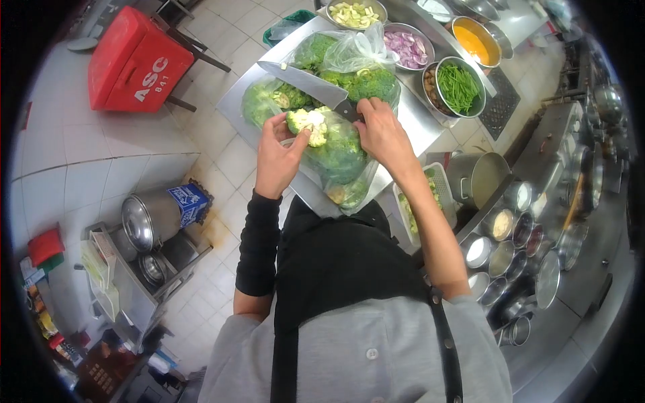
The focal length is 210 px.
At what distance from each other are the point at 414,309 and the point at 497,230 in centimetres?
66.3

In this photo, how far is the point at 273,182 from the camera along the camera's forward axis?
0.992 feet

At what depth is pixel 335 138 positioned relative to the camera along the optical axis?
383 mm

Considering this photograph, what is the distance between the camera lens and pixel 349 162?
1.263 ft

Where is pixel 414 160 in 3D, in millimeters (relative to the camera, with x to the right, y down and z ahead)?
(143, -77, 319)

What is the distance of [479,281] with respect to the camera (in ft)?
2.19

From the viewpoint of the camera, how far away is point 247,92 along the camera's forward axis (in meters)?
0.41

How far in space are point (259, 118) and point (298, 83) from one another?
0.12 m

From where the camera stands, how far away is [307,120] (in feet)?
1.08

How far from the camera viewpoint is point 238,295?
0.35 metres

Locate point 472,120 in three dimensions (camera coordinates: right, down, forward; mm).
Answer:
(1252, -748, 1361)

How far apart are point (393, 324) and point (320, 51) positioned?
1.673 ft

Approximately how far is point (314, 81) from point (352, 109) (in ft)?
0.37

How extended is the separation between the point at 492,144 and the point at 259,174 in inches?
79.52

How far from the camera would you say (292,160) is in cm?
29.8

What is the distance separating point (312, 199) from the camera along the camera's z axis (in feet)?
1.93

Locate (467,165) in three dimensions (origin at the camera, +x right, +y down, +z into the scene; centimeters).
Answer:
(68.4, -20.5, 83.6)

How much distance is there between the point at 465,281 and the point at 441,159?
1.07m
